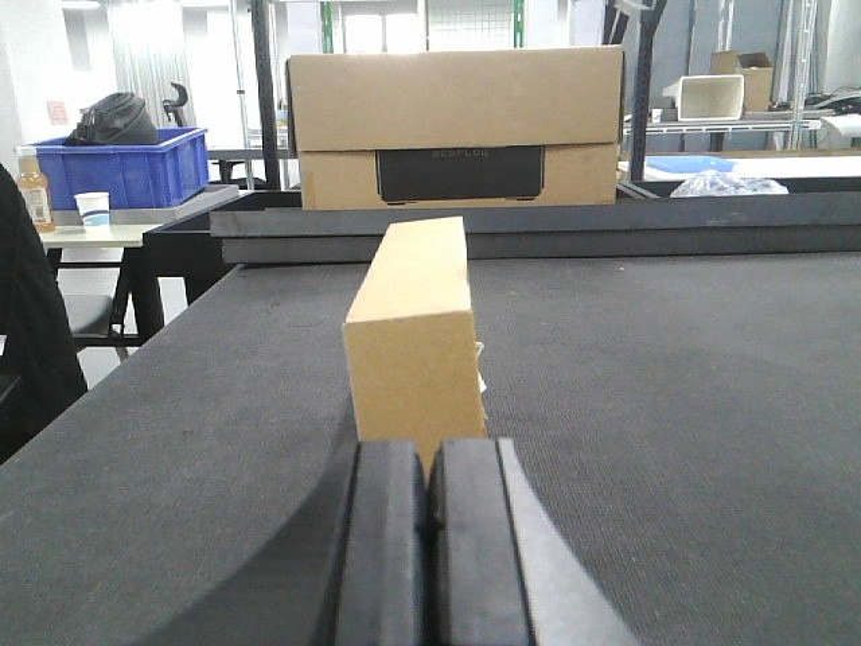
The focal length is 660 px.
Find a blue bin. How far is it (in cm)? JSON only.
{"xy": [123, 164], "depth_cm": 152.3}
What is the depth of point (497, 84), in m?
0.911
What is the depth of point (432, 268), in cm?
33.4
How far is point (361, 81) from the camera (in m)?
0.904
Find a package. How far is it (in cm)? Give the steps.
Pixel: (415, 330)
Endpoints: (345, 356), (476, 340)
Span in the image = √((476 - 345)² + (356 - 340)²) = 132 px
True span ≈ 5.3 cm
Depth = focal length × true span / span in the image = 660 × 5.3 / 132 = 26.5 cm
